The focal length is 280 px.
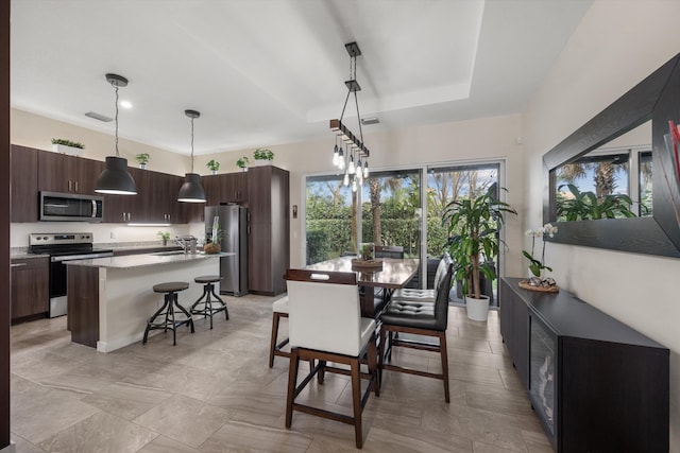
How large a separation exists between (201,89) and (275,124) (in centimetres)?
131

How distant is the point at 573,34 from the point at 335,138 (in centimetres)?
346

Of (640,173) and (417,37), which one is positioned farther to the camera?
(417,37)

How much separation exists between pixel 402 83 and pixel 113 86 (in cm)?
351

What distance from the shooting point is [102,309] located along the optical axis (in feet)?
9.32

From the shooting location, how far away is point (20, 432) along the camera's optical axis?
68.1 inches

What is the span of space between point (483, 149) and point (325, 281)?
366 centimetres

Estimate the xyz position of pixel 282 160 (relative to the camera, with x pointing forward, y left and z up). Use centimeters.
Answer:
(557, 116, 132)

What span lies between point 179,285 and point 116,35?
8.12 feet

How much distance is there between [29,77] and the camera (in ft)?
10.3

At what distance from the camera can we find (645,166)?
1450 mm

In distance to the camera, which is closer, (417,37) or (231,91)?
(417,37)

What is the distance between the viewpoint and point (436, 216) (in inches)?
175

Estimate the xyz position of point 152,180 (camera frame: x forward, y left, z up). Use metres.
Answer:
(5.33, 3.60, 0.88)

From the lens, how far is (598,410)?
1.29m

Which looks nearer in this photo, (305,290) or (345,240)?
(305,290)

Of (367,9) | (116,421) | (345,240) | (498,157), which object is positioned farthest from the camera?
(345,240)

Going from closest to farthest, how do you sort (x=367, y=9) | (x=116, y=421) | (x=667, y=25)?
1. (x=667, y=25)
2. (x=116, y=421)
3. (x=367, y=9)

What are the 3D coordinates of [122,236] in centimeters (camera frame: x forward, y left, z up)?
(518, 405, -18)

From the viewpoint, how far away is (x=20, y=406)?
6.41ft

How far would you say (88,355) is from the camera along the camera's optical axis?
2732mm

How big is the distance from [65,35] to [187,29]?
111cm

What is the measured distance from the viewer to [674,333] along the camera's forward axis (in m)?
1.26
